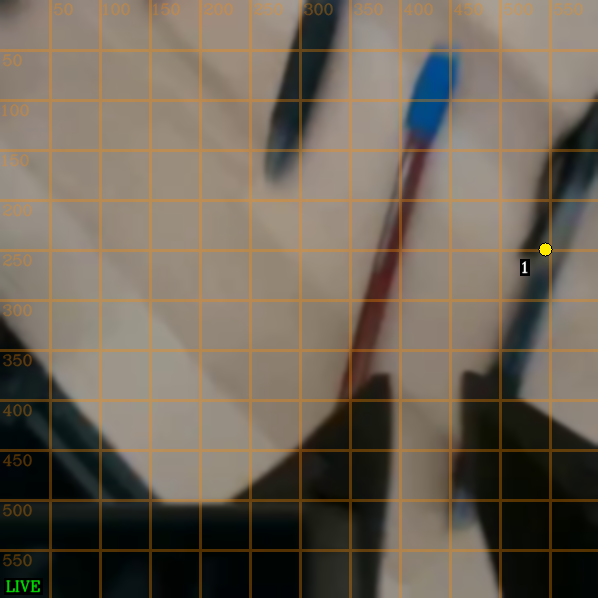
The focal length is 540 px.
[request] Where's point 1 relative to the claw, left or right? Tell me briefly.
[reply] Right, judging by the image.
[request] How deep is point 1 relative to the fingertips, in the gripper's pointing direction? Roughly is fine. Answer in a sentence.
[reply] Point 1 is 2 inches ahead.
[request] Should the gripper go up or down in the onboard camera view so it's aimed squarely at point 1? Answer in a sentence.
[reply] That's a move up.
